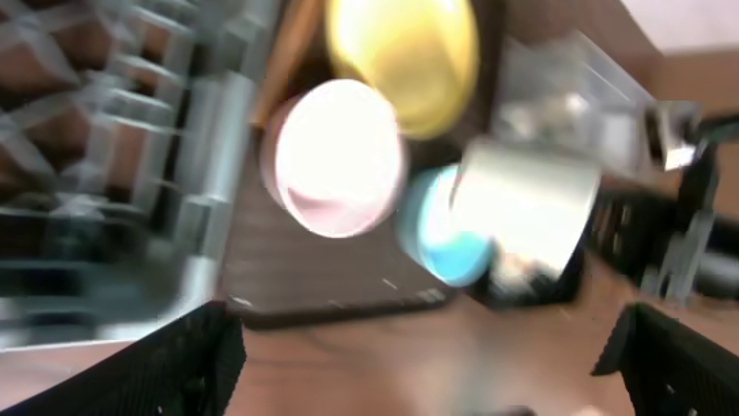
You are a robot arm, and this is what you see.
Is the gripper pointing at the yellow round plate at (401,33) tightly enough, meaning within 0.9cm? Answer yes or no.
No
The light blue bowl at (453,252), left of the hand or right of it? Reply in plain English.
Aligning the TCP with the light blue bowl at (453,252) requires a shift to the right.
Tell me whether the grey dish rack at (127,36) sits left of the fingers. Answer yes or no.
Yes
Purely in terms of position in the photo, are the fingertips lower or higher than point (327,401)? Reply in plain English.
In the photo, the fingertips appear higher than point (327,401).
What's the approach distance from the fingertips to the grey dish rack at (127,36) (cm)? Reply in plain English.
Only counting the approach direction, the grey dish rack at (127,36) is forward of the fingertip plane by 19.7cm.
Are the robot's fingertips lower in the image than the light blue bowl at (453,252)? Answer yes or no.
Yes.
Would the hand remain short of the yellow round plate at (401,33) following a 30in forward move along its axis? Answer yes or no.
No
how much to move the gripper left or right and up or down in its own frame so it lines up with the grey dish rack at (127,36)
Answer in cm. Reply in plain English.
To line the gripper up with the grey dish rack at (127,36) in its own frame, it should move 17.5cm to the left and 3.1cm up.
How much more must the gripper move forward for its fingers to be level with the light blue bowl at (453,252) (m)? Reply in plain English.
The approach depth from the fingertips to the light blue bowl at (453,252) is about 0.334m.
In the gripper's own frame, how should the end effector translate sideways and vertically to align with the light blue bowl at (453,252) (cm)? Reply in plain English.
Aligning the claw with the light blue bowl at (453,252) in the tool frame takes 3.5cm to the right and 22.5cm down.
